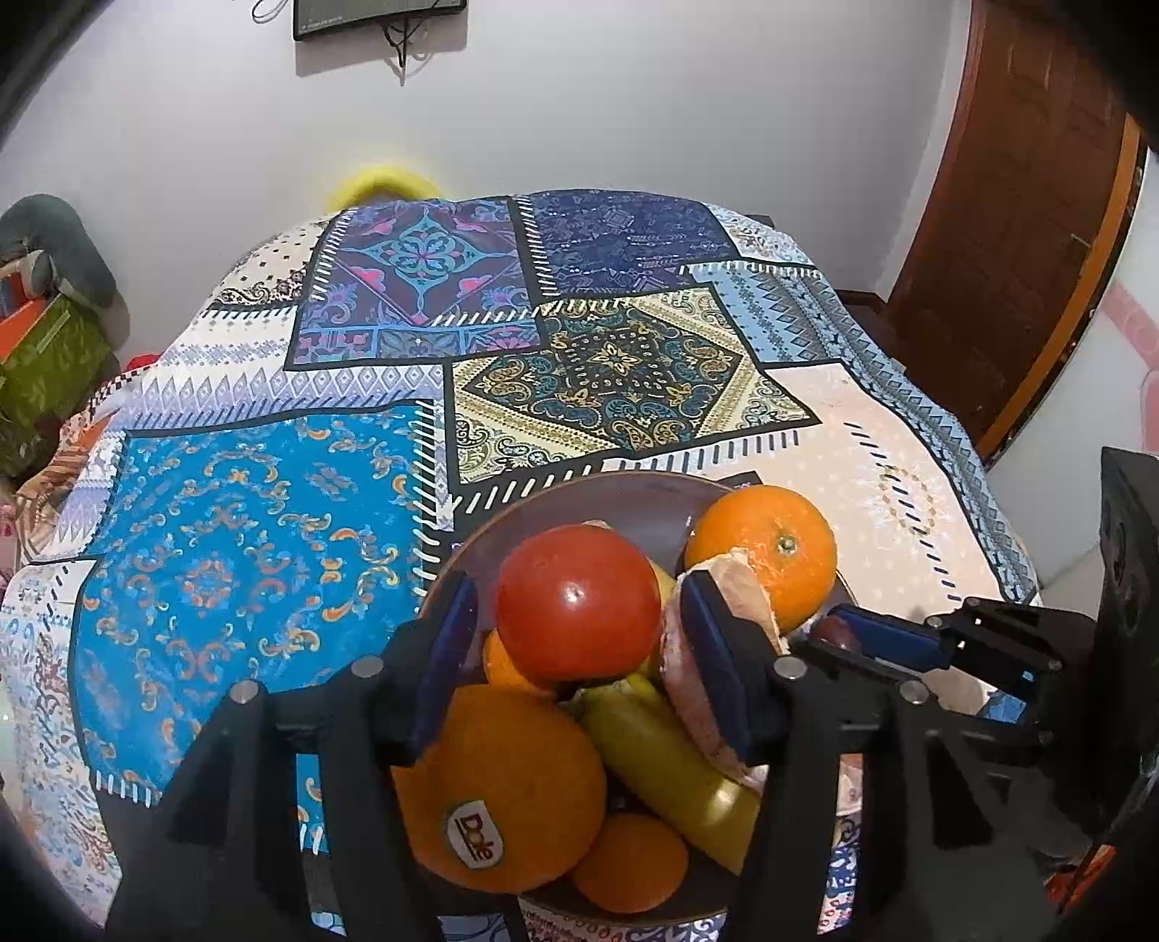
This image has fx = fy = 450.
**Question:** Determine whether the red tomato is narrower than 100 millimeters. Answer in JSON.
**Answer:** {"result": true}

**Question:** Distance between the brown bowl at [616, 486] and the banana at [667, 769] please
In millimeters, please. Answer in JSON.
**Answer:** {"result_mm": 125}

